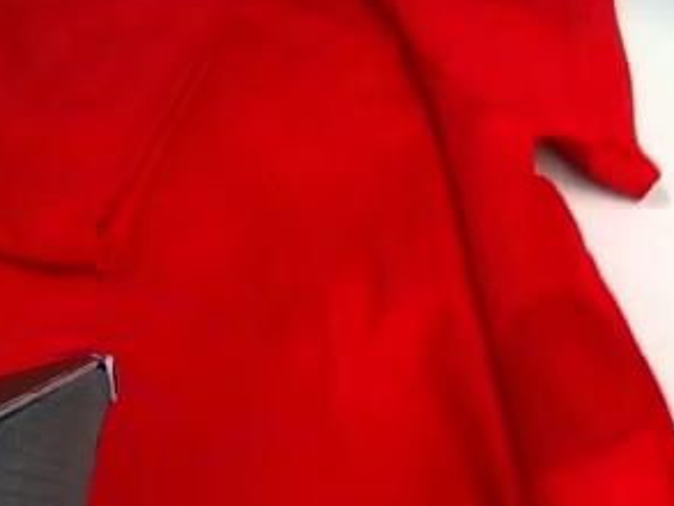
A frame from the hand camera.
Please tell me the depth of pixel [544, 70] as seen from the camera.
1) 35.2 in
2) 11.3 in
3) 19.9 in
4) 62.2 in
2) 11.3 in
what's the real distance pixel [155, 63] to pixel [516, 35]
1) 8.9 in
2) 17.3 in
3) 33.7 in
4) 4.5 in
4) 4.5 in
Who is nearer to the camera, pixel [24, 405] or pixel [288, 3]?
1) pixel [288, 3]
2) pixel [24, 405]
2) pixel [24, 405]
